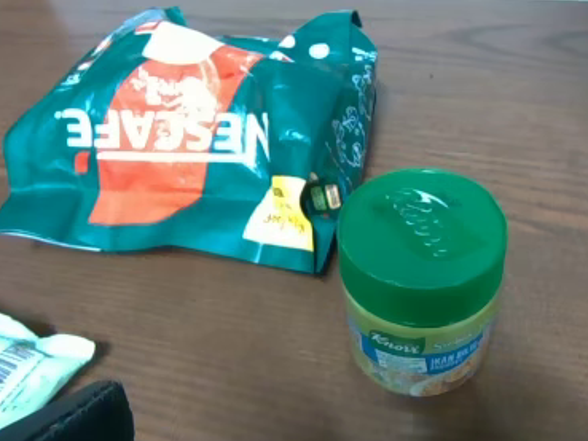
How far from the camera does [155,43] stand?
0.319m

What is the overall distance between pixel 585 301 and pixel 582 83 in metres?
0.228

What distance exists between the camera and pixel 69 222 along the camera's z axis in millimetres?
319

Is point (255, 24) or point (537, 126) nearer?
point (537, 126)

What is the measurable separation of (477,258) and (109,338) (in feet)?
0.643

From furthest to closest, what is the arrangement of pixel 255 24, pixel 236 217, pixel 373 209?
pixel 255 24
pixel 236 217
pixel 373 209

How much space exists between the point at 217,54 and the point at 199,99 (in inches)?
1.06

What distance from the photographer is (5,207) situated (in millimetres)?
321

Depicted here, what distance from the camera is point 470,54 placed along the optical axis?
1.474ft

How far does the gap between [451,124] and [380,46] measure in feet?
0.465

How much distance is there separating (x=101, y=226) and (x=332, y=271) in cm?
13.5

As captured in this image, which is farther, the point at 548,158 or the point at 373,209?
the point at 548,158

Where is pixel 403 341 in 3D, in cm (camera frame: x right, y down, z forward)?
(4.2, 4.7, 19.4)

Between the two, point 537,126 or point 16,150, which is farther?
point 537,126

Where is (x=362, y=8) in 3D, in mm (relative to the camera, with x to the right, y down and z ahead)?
(73, -224, 545)

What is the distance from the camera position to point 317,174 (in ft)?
0.905

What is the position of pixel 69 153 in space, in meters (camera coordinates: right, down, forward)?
(-0.126, -0.038, 0.320)

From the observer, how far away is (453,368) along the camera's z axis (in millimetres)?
210

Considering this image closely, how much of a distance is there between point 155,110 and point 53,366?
0.468 feet

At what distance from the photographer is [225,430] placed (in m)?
0.235

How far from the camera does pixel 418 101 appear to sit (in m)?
0.404

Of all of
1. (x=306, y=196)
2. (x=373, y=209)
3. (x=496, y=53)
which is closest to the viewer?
(x=373, y=209)

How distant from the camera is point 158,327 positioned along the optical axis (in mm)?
283
